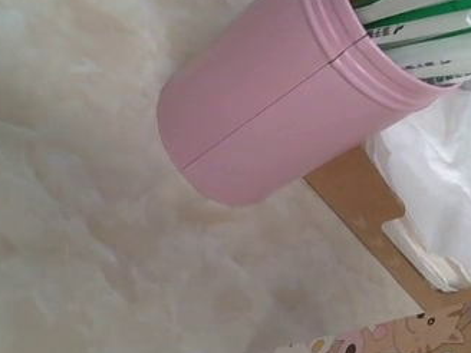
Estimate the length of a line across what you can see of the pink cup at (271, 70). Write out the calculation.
Real size ≈ 9.3 cm
Edges: (235, 20), (334, 156)
Size in pixels = sqrt((334 - 235)^2 + (156 - 20)^2) = 168 px
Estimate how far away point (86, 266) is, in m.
0.300
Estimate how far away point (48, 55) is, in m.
0.333
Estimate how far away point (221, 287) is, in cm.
34.7
